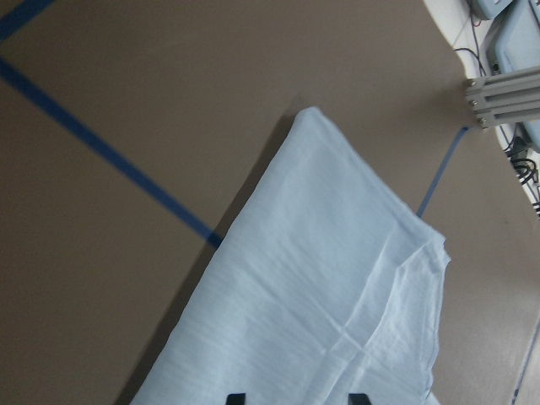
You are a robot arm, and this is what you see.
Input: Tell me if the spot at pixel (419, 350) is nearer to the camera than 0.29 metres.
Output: Nope
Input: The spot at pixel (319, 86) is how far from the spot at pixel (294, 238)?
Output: ~0.149 metres
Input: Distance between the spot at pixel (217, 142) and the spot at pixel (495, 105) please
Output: ~0.396 metres
